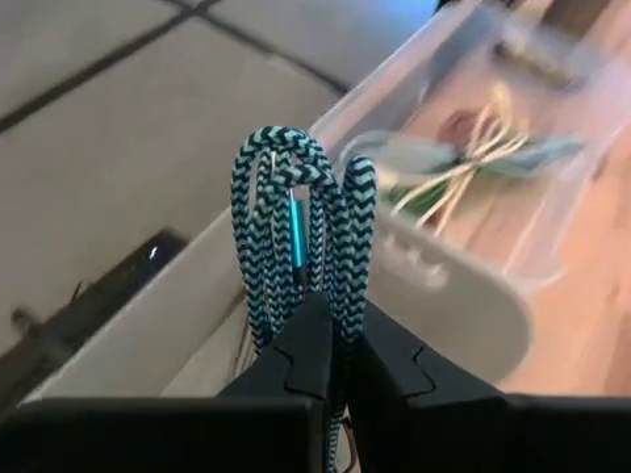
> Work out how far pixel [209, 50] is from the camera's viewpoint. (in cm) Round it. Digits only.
178
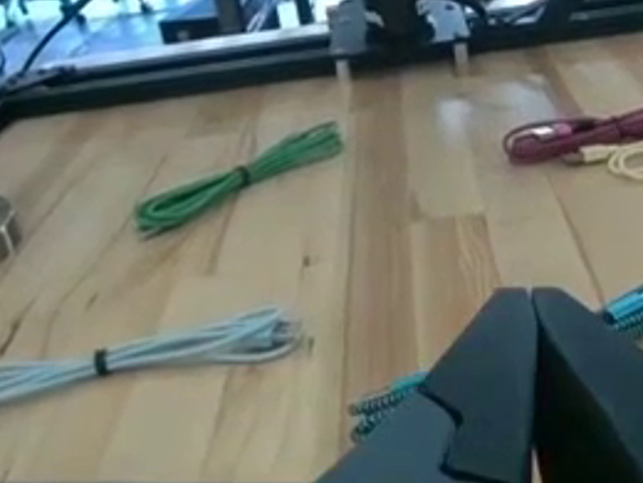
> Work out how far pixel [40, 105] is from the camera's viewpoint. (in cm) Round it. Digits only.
78
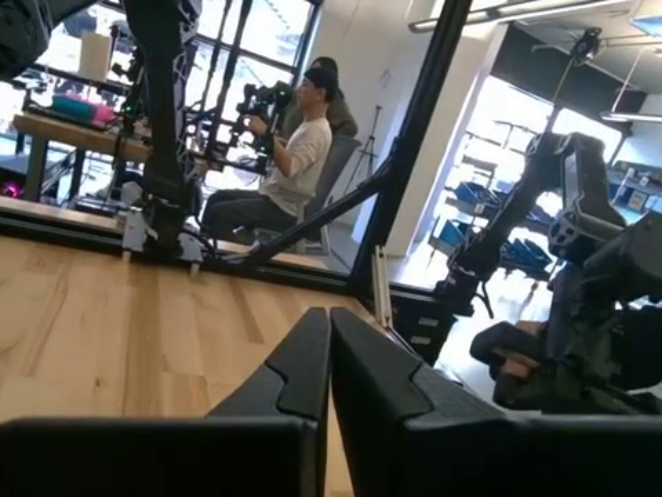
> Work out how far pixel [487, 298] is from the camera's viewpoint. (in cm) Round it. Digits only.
96
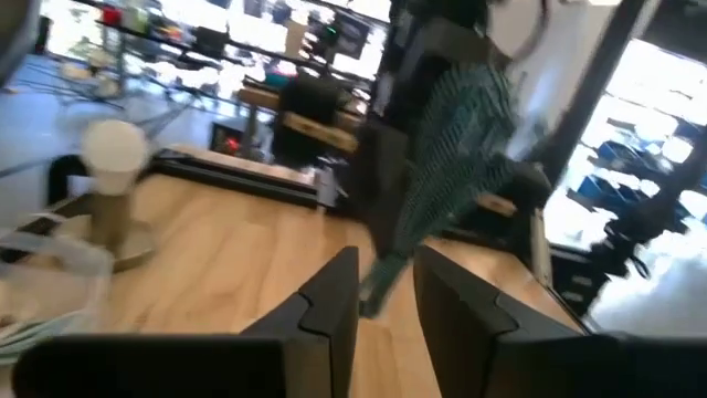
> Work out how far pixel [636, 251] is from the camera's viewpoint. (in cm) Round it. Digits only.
76
